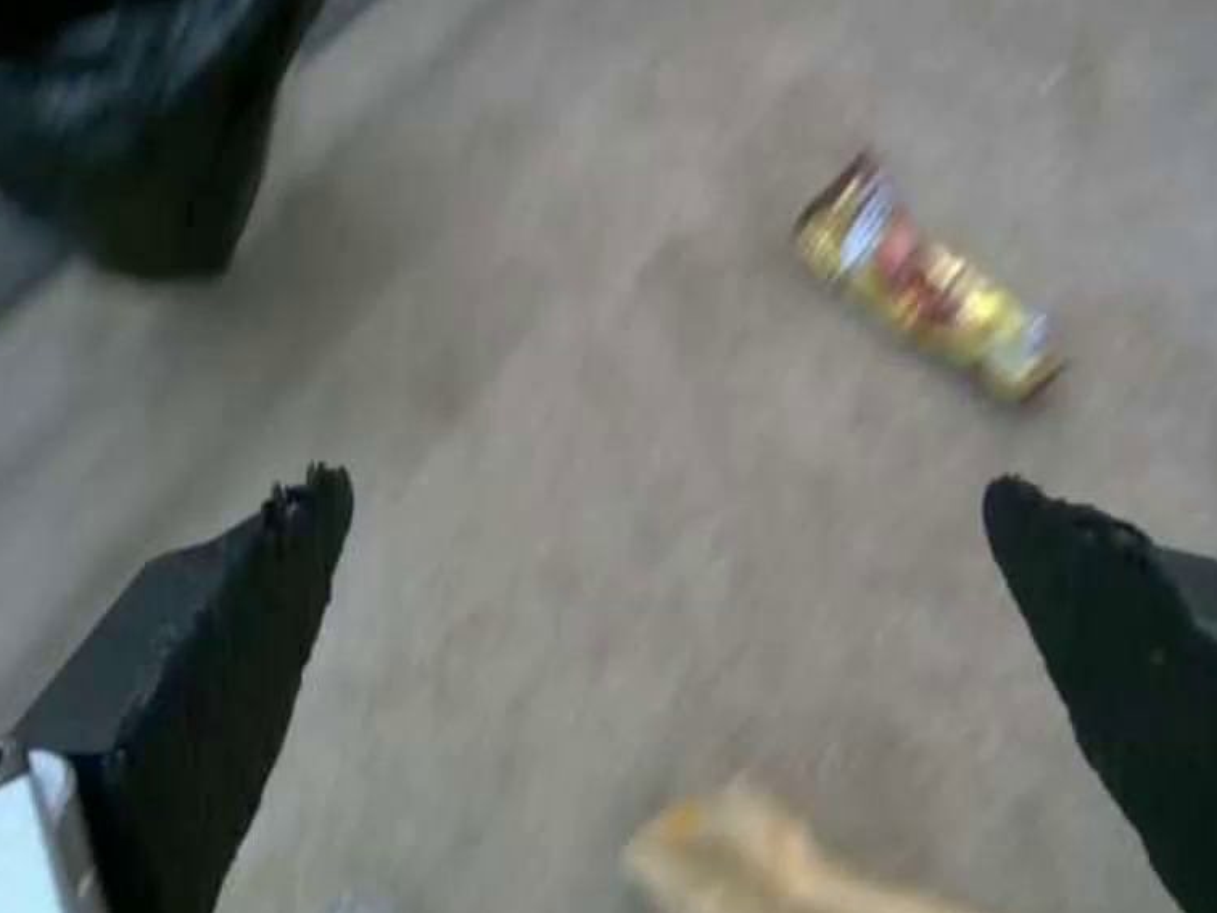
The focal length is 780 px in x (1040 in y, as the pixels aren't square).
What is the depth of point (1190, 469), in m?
0.480
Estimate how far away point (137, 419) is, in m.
0.635
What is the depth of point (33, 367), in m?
0.683
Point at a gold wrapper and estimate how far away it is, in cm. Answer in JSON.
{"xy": [858, 237], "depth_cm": 59.2}
